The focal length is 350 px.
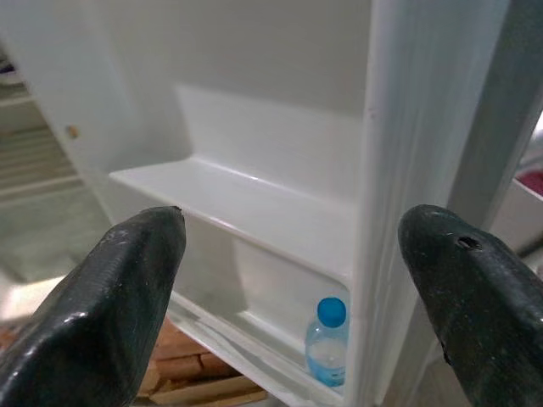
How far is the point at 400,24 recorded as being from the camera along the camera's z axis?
0.395ft

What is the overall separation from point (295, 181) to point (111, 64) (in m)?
0.238

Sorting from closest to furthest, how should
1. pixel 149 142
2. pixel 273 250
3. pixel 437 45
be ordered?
1. pixel 437 45
2. pixel 273 250
3. pixel 149 142

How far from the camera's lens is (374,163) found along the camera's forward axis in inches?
6.38

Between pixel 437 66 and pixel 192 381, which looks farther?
pixel 192 381

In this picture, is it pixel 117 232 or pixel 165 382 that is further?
pixel 165 382

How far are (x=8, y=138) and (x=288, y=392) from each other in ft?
3.089

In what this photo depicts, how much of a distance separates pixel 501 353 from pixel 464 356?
0.012m

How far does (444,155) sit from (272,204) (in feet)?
0.583

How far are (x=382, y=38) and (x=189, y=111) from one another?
261 millimetres

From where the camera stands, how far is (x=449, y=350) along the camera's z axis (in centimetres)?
7.8

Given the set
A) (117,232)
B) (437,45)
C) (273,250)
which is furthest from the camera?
(273,250)

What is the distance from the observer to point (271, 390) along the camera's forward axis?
1.613 feet

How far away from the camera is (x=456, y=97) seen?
162mm

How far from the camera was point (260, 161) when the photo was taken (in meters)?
0.333

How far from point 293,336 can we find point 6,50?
1.609 feet

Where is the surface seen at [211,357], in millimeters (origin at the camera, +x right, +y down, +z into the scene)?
(-133, 335, 738)

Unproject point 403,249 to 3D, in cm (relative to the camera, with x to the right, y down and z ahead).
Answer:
(3.9, 1.4, 10.3)

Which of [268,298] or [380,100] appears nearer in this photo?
[380,100]

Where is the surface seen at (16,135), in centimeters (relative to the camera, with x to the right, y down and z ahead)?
(-68.2, -17.8, 90.6)

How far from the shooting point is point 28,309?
824 millimetres

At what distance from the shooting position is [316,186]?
0.305 m

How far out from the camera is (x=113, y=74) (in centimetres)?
37.2
